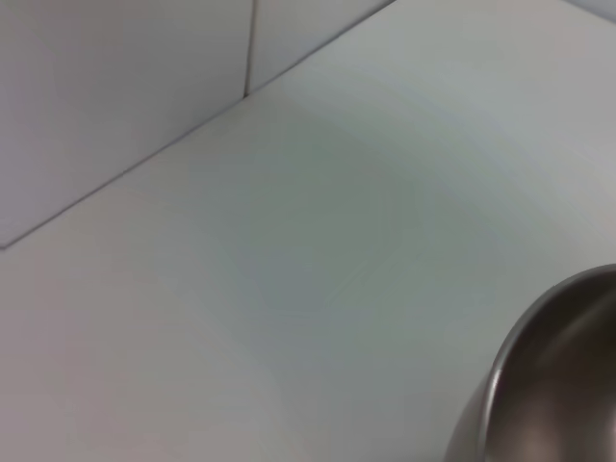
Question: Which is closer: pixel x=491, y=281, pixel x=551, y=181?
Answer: Pixel x=491, y=281

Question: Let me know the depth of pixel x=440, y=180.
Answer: 429 millimetres

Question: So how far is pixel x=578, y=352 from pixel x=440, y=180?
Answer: 174 millimetres

